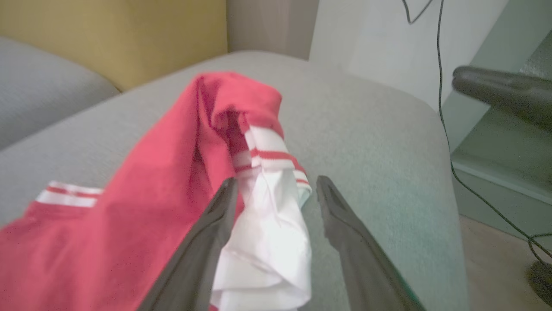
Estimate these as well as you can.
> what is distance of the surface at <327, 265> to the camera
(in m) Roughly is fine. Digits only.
0.16
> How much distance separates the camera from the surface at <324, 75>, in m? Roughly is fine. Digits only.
0.47
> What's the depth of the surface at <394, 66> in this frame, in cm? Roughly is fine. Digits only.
68
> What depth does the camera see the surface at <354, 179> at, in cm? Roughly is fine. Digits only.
24
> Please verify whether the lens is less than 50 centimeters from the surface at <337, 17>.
no
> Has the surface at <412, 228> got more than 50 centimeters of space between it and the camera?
no
